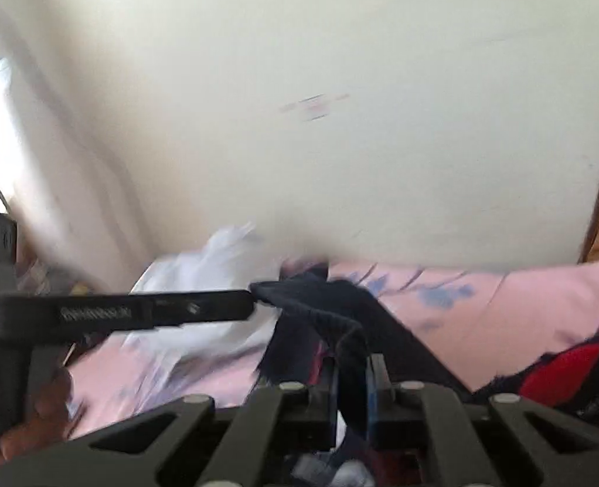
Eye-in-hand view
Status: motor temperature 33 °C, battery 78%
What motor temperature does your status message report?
33 °C
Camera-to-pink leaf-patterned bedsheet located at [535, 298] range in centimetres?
34.2 centimetres
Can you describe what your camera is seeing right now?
Dark fabric is held up by a black gripper in front of a bed with a pink patterned sheet, with a white bag-like item and a pale wall behind.
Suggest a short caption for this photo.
Gripper lifting dark cloth near a bed
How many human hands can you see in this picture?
One hand is partly visible.
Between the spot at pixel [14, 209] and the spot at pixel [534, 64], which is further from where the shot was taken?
The spot at pixel [14, 209]
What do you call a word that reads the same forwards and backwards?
It is called a palindrome.
